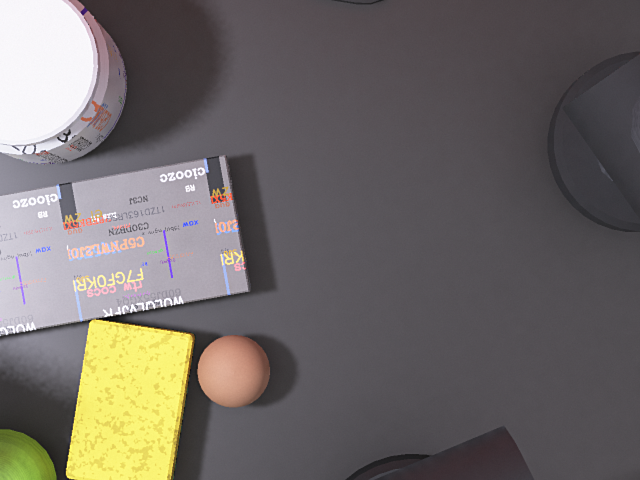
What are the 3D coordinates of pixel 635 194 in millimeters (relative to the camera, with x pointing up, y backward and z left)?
(23, -883, -157)

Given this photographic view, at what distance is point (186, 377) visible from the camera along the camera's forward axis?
38.12 inches

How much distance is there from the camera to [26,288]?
0.970 metres

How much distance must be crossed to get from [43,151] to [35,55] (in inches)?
2.00

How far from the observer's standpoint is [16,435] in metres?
0.960

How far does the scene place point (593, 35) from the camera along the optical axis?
999mm

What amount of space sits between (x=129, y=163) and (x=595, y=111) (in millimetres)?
273

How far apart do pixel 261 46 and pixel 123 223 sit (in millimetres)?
128

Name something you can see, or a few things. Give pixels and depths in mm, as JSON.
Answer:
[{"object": "ball", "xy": [233, 371], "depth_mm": 955}]

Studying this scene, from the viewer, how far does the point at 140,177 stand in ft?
3.186

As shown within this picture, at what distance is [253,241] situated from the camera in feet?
3.269

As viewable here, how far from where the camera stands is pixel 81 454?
3.168 ft

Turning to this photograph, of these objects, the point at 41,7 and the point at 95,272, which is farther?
the point at 95,272

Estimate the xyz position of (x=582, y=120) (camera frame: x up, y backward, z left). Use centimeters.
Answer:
(6.0, -88.5, -13.1)

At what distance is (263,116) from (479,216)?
13.4 cm

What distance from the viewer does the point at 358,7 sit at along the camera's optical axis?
0.999 metres

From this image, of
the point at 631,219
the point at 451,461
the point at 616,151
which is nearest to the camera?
the point at 451,461

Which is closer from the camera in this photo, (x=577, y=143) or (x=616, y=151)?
(x=616, y=151)
